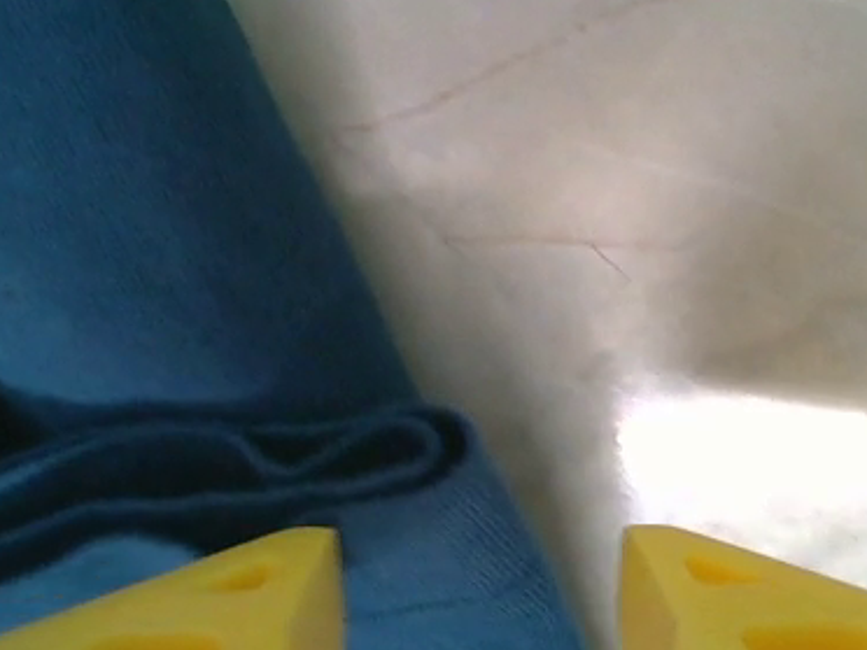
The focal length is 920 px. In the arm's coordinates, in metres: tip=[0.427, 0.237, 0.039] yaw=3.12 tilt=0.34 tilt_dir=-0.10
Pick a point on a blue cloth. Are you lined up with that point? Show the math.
Blue cloth: pixel (61, 348)
Where the gripper would land: (542, 432)
Error right in the picture ≈ -0.059 m
Error up in the picture ≈ 0.010 m
Picture right, in the arm's axes = (cos(yaw), sin(yaw)) = (cos(3.12), sin(3.12)) = (-1.000, 0.022)
Picture up, in the arm's axes = (-sin(yaw), cos(yaw)) = (-0.022, -1.000)
Move = error right · picture right + error up · picture up = -0.059 · (-1.000, 0.022) + 0.010 · (-0.022, -1.000) = (0.059, -0.011) m
Target = tip + move = (0.427, 0.237) + (0.059, -0.011) = (0.486, 0.226) m
Distance to move = √(0.059² + (-0.011)²) = 0.060 m
Lined up (within 0.02 m)? 0.060 ≥ 0.02, so no
